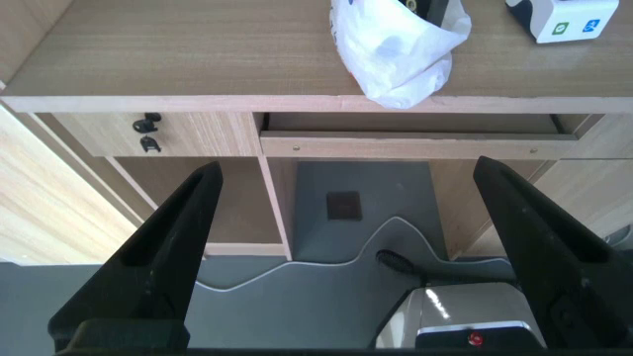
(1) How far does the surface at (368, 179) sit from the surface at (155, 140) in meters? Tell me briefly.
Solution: About 0.823 m, straight-line.
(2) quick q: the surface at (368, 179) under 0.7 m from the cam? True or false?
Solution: False.
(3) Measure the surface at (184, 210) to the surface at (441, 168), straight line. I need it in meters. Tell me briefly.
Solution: That's roughly 1.081 m.
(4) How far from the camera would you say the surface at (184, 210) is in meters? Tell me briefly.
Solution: Its depth is about 0.102 m.
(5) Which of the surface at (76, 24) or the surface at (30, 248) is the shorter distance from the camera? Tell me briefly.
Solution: Should be the surface at (76, 24).
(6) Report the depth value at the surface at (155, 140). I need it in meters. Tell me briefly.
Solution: Roughly 0.485 m.
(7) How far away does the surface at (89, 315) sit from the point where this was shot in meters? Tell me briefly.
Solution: Around 0.071 m.
